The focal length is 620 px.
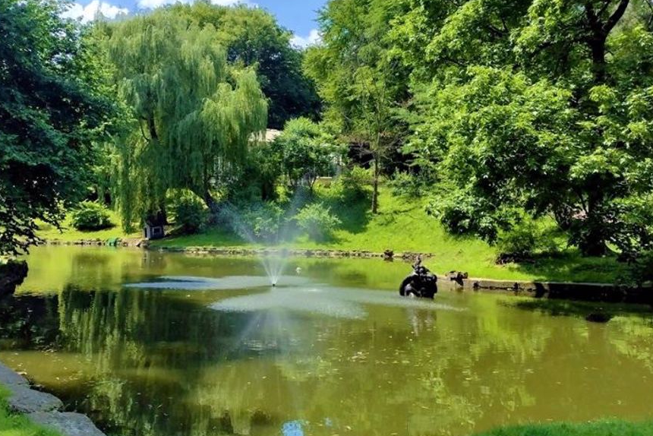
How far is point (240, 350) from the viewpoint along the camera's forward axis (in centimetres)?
1242

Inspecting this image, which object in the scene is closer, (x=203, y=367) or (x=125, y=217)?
(x=203, y=367)

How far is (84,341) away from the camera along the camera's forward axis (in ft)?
42.8

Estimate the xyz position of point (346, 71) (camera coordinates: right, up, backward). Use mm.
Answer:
(1284, 9451, -39794)

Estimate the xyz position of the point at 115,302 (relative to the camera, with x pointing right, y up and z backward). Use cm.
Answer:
(-611, -244, -1803)

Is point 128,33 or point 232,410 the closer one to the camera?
point 232,410

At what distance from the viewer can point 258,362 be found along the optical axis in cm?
1151

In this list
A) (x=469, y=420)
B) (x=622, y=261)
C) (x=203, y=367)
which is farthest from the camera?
(x=622, y=261)

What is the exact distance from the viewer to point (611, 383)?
10.6 m

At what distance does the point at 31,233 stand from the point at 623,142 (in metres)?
17.3

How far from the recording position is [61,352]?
12.1 metres

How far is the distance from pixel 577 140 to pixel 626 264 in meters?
6.18

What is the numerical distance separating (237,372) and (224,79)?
29641 mm

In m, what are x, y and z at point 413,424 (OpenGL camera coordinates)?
(1.17, -2.79, -8.68)

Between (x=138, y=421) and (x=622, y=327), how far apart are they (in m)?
11.9

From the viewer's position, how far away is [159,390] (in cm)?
982

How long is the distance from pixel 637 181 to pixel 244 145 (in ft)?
81.5

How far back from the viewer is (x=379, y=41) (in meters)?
38.8

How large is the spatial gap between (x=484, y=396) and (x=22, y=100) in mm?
14800

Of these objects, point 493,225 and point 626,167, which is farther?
point 493,225

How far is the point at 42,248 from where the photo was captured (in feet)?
119

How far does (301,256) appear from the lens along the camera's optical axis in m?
34.1

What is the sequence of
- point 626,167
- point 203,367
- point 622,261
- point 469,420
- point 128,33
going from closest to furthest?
point 469,420, point 203,367, point 626,167, point 622,261, point 128,33
